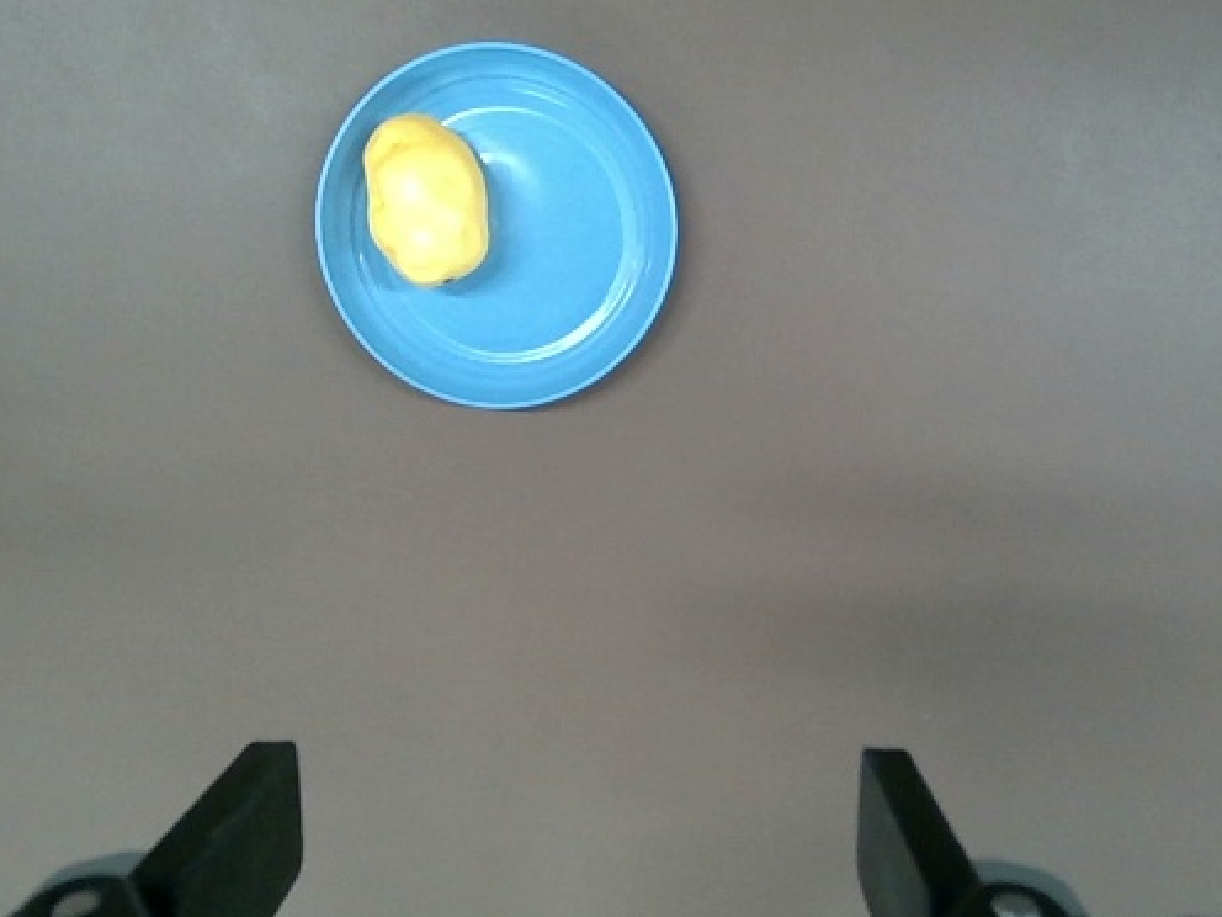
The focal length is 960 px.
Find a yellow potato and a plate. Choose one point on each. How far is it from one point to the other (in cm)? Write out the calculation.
Yellow potato: pixel (424, 173), depth ≈ 49.5 cm
Plate: pixel (565, 294), depth ≈ 55.3 cm
Offset in the image plane ≈ 8.8 cm
Depth offset = 55.3 - 49.5 = 5.8 cm
Distance = sqrt(offset in the image plane^2 + depth offset^2) = sqrt(8.8^2 + 5.8^2) = 10.5 cm
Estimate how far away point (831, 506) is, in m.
0.588
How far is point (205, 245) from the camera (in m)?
0.546
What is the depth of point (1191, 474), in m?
0.592
